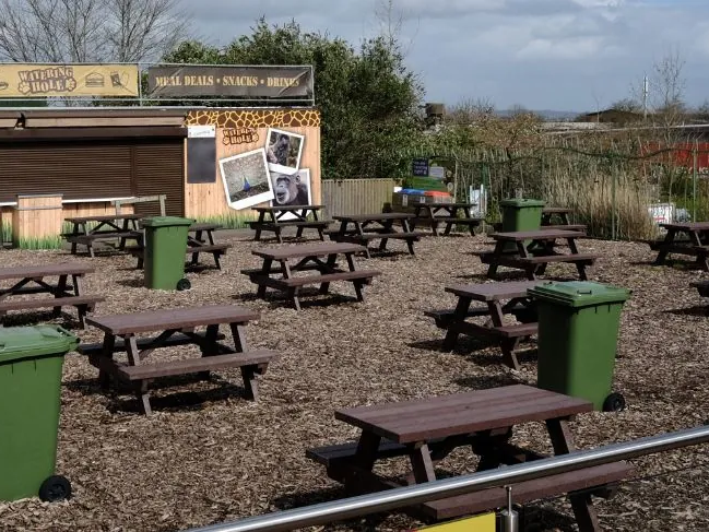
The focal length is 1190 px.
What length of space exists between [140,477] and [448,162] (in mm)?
20516

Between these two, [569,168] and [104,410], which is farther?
[569,168]

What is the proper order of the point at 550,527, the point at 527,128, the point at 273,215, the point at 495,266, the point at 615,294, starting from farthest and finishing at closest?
the point at 527,128 → the point at 273,215 → the point at 495,266 → the point at 615,294 → the point at 550,527

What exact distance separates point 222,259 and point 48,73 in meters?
6.28

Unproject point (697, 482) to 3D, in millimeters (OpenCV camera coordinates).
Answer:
(1325, 841, 4801)

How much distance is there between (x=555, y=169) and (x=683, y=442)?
20.5m

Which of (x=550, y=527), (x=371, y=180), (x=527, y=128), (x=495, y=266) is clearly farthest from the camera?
(x=527, y=128)

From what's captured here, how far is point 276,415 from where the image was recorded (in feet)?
27.8

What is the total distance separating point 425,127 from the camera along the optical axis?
36.7 m

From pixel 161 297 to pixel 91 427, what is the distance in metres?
6.39

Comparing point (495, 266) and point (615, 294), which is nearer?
point (615, 294)

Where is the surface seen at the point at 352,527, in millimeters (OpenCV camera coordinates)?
(-13, 1297, 5960)

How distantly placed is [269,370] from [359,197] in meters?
17.3

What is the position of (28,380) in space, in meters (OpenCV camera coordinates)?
(-1.75, 0.62, 6.31)

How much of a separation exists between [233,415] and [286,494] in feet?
6.36

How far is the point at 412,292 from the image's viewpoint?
15.0 meters

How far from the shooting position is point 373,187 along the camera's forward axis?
27593 mm

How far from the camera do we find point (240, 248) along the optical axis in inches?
821

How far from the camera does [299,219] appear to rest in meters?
23.1

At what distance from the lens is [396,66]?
33.4 meters

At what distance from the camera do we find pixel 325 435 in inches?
311

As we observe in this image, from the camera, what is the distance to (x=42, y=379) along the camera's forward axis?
251 inches

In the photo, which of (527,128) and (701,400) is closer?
(701,400)
